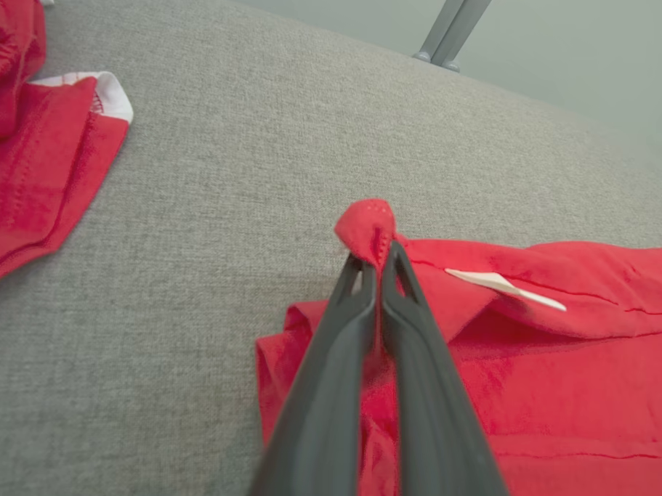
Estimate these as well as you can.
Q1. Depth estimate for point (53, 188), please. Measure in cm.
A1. Maybe 13cm.

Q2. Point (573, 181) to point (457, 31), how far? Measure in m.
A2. Roughly 0.44m in a straight line.

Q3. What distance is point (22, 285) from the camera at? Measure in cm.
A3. About 12cm from the camera.

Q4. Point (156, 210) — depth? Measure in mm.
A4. About 141mm.

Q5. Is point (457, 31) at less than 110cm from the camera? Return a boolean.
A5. True

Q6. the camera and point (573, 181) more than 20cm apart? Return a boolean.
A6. True

